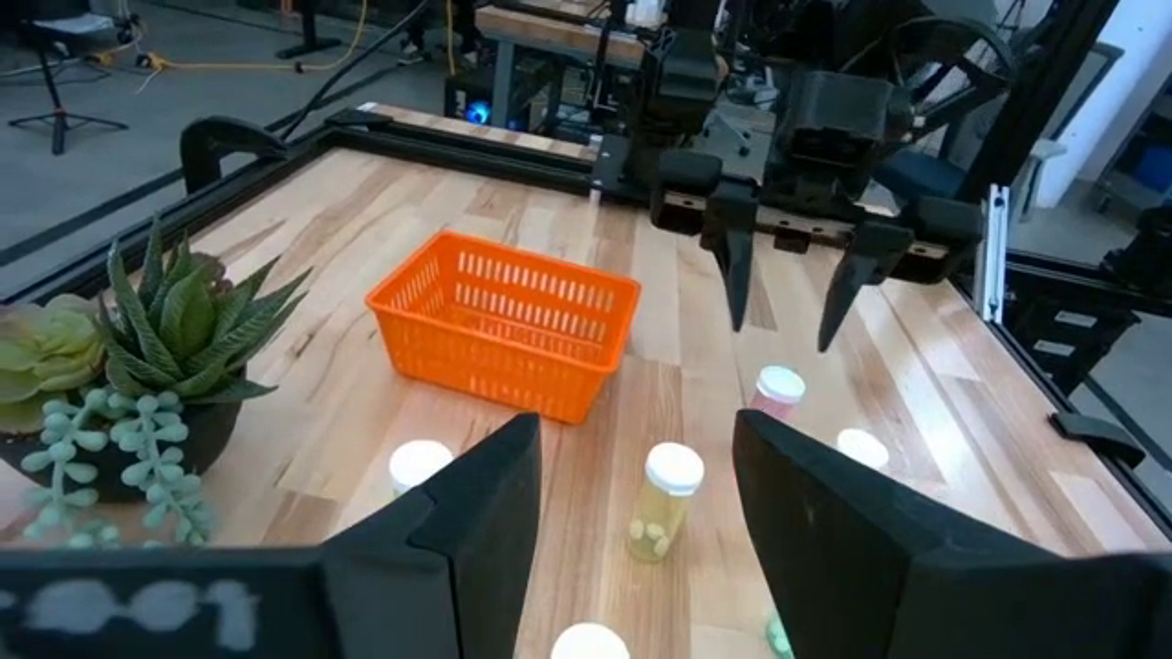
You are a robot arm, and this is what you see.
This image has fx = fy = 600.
After a 90-degree clockwise rotation of the image, is the white cap at (672, 460) positioned below or above the plant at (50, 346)?
(A) below (B) above

(A)

Which piece, left or right, would the white cap at (672, 460) land in if the picture were sliced top to bottom at a point between the potted succulent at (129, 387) and the white cap at (672, 460)?
(A) right (B) left

(A)

In top-left-origin pixel coordinates, would checking whether the y of the white cap at (672, 460) is below the y of the plant numerically return true?
(A) no (B) yes

(A)

